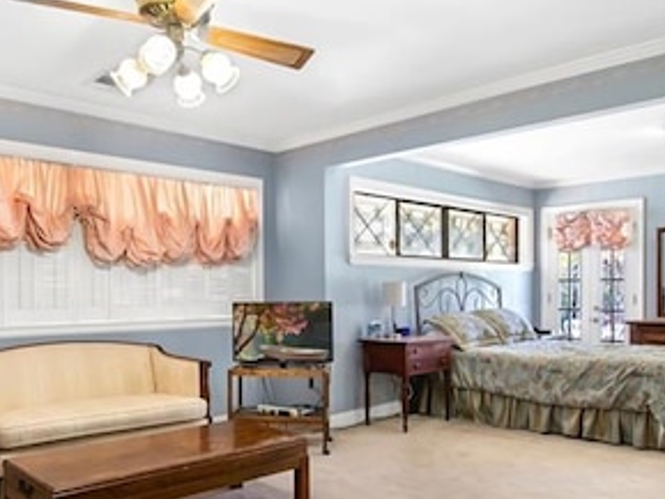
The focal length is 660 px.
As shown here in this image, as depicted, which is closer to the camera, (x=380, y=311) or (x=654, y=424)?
(x=654, y=424)

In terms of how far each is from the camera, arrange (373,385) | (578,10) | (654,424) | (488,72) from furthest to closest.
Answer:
(373,385), (654,424), (488,72), (578,10)

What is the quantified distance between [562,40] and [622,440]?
3189 mm

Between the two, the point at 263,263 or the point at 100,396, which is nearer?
the point at 100,396

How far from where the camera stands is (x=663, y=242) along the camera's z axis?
25.4 ft

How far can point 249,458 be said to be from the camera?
3.22 meters

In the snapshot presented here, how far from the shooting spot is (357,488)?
395 cm

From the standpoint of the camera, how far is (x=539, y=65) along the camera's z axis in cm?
423

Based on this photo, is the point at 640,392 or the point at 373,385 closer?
the point at 640,392

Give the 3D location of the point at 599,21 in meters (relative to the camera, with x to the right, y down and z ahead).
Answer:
(1.33, -1.13, 3.60)

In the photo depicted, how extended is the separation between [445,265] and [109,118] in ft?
12.6

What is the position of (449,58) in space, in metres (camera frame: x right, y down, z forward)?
(0.67, -1.10, 4.07)

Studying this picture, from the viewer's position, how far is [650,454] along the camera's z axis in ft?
16.3

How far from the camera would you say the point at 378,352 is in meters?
5.91

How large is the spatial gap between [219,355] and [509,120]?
2912 mm

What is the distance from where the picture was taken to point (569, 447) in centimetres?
517

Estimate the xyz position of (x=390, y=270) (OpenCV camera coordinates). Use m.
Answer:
(0.53, 0.23, 6.46)

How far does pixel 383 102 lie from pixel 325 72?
0.80 metres

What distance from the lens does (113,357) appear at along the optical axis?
15.1ft

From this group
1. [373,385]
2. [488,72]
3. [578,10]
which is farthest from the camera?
[373,385]

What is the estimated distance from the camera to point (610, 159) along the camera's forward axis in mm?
7252

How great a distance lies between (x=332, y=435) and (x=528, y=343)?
2.43m

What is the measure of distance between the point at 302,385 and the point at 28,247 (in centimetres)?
255
